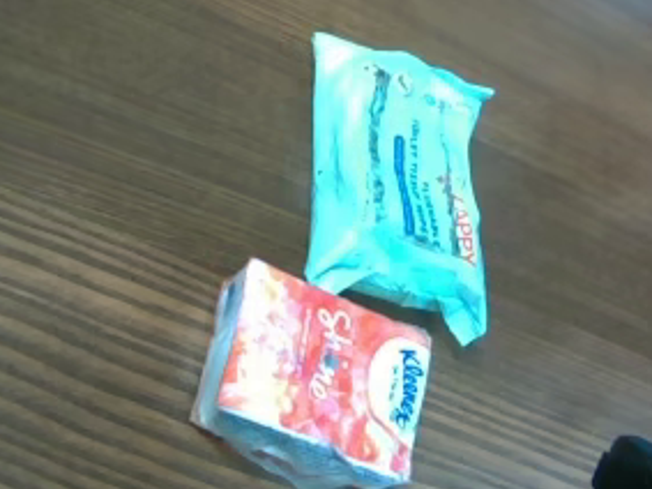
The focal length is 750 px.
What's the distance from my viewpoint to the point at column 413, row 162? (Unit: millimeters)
roughly 305 millimeters
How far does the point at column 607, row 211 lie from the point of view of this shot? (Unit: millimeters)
roughly 404 millimeters
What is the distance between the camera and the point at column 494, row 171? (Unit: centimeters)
roughly 37.2 centimeters
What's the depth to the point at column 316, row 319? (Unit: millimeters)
roughly 253 millimeters
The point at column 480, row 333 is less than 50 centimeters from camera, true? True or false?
true
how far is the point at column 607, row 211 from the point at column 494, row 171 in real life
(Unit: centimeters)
roughly 7.2 centimeters
